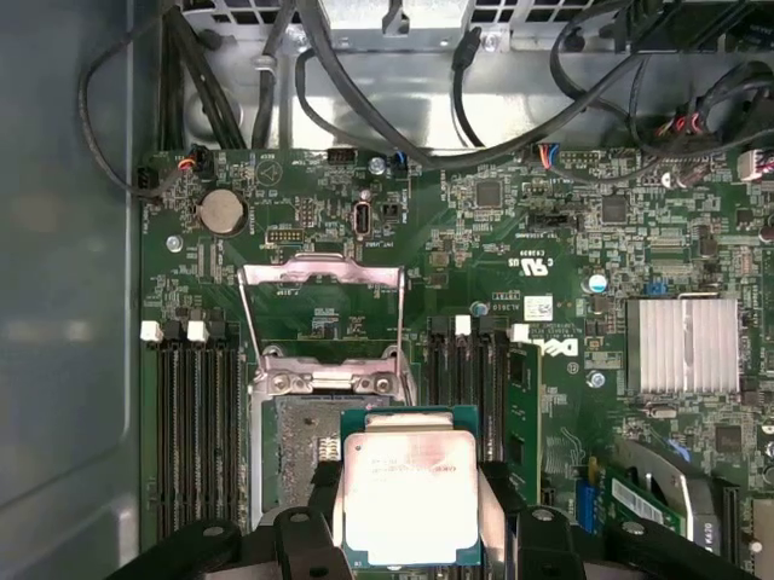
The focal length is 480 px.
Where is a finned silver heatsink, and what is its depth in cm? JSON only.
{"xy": [683, 341], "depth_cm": 20.9}
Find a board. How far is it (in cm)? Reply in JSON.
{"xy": [503, 242], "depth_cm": 22.2}
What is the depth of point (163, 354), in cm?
21.8
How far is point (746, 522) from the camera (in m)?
0.218
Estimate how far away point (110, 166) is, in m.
0.191
